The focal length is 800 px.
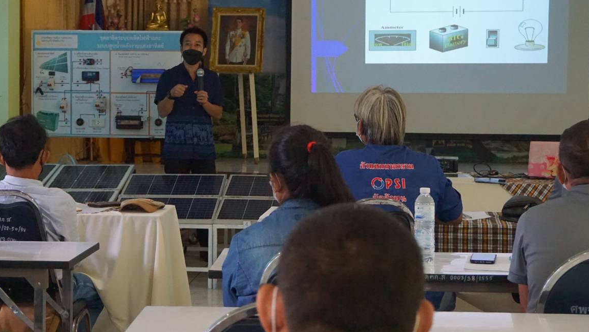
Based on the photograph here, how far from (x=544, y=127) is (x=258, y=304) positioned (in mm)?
8831

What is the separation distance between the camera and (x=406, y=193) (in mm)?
3079

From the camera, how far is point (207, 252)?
5.66 m

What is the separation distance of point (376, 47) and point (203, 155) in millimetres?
4071

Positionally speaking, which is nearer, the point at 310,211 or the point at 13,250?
the point at 310,211

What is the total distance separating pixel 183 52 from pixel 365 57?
3.95 meters

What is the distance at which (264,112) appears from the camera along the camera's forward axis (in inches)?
400

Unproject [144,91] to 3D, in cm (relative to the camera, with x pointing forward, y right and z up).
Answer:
(742, -141, 70)

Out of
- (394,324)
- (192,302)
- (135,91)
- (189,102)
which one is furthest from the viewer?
(135,91)

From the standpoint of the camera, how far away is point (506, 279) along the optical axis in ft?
8.16

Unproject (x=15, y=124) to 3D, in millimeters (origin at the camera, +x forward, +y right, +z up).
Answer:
(2956, -1054, 156)

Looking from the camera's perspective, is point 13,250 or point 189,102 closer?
point 13,250

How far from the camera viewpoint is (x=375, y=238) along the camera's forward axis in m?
0.82

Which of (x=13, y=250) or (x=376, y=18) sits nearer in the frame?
(x=13, y=250)

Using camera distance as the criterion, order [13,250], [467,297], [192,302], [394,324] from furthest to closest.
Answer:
[192,302], [467,297], [13,250], [394,324]

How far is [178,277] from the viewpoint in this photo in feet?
12.5

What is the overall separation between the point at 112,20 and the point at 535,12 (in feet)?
16.2

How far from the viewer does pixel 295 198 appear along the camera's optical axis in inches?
83.1

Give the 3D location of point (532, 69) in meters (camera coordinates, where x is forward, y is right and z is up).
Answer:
(9.10, 2.68, 1.09)

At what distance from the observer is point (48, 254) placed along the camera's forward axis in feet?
8.53

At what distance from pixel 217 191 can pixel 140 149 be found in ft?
15.7

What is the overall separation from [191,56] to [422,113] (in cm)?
435

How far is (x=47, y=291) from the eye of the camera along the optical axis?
301cm
